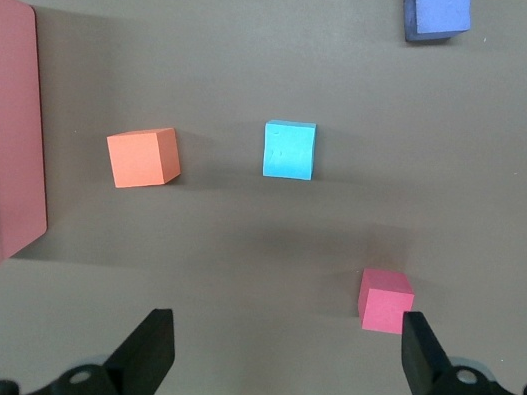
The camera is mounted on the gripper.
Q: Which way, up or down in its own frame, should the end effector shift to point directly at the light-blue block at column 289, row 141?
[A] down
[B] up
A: [B] up
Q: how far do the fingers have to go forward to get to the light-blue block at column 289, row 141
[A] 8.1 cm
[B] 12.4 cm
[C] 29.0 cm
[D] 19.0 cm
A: [C] 29.0 cm
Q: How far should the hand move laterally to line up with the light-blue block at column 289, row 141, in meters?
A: Left by 0.019 m.
